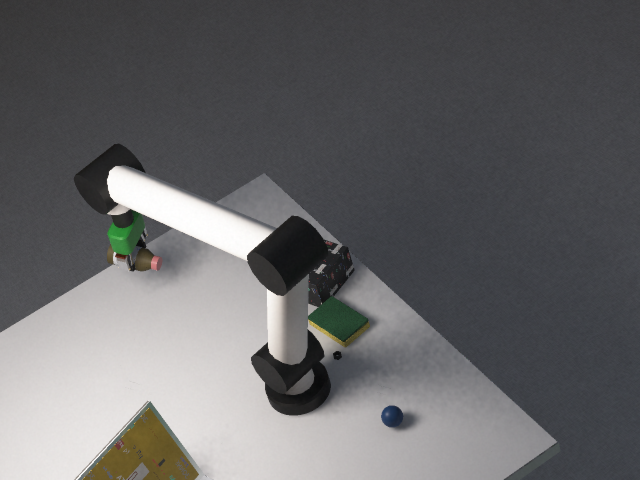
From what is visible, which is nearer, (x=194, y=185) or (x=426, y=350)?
(x=426, y=350)

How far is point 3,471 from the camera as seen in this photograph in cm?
323.1

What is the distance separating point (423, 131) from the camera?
4865mm

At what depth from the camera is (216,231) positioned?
2.90 metres

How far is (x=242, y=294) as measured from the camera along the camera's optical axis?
344.2 cm

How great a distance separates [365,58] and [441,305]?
1159 mm

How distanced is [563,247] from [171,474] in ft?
5.58

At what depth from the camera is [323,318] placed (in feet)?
10.84

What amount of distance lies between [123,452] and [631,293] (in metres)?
1.74

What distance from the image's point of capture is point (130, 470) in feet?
9.79

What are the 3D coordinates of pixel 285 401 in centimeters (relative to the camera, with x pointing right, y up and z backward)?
(-6.8, -31.8, -315.1)

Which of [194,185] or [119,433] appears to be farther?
[194,185]

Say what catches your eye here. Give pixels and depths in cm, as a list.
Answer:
- ball (392,416): 306.1 cm

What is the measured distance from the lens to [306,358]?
122.20 inches

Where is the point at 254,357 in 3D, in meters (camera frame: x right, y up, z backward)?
(-0.127, -0.229, -3.112)

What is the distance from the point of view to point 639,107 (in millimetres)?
4727

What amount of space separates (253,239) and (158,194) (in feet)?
0.93

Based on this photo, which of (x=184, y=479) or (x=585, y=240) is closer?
(x=184, y=479)
